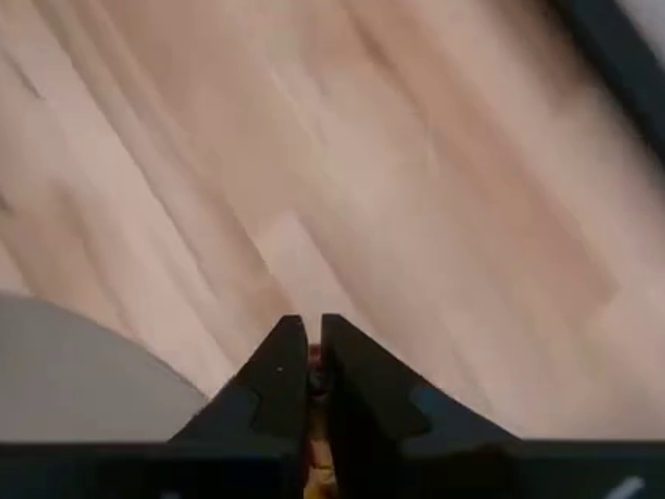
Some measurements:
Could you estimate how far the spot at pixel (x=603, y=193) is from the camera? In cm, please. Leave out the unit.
22
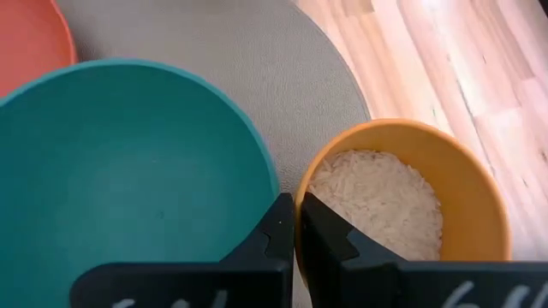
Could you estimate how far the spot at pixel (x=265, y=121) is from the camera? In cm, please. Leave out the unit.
21
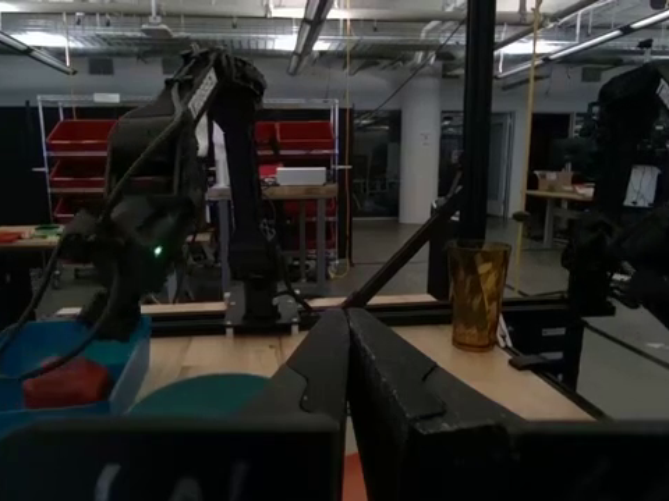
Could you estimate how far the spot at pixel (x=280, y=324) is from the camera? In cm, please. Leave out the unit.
75
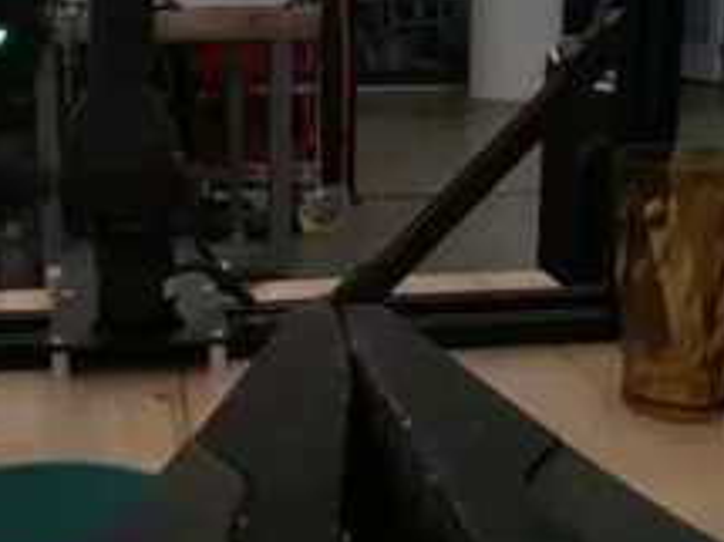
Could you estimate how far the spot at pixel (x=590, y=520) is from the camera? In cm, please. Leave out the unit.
7
